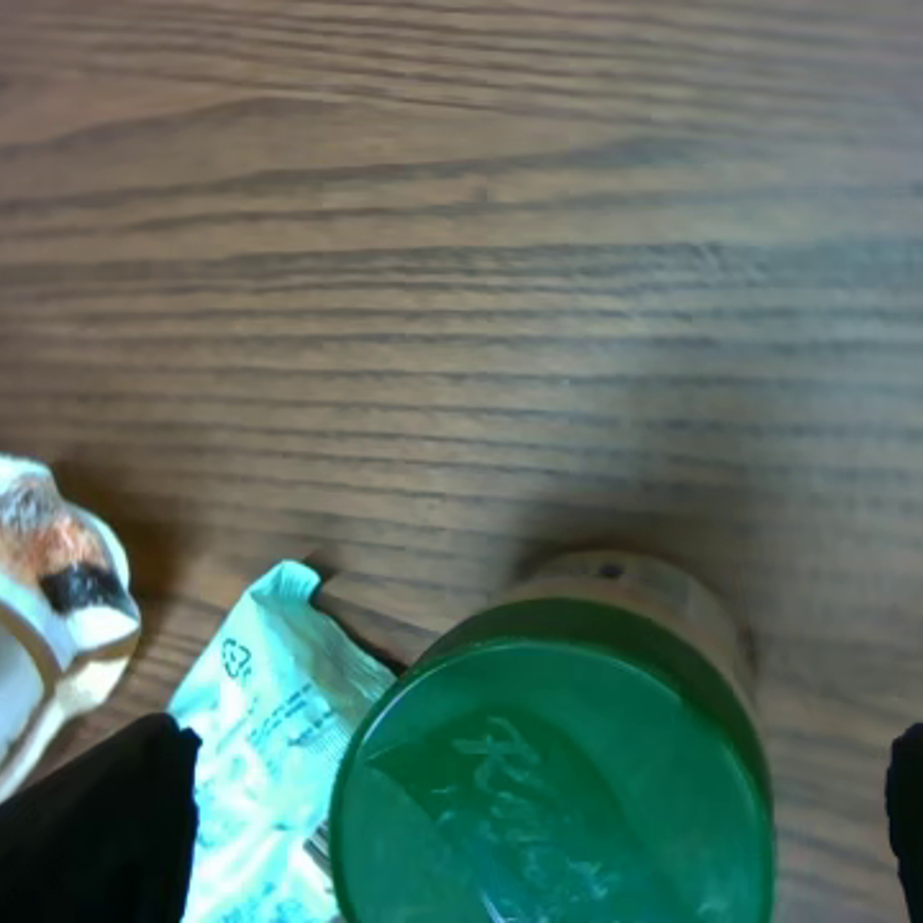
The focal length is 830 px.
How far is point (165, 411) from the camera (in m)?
0.22
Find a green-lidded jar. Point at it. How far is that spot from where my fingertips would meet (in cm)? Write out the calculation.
Where the fingertips would meet: at (560, 763), depth ≈ 9.5 cm
Green-lidded jar: at (555, 798), depth ≈ 11.9 cm
Forward = object depth - fingertip depth = 11.9 - 9.5 = 2.4 cm
Right of the fingertips ≈ -0.1 cm
Down from the fingertips ≈ 1.4 cm
Total distance = √(forward² + right² + down²) = √(2.4² + (-0.1)² + 1.4²) = 2.8 cm
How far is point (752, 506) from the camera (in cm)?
19.4
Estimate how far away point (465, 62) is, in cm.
20.3
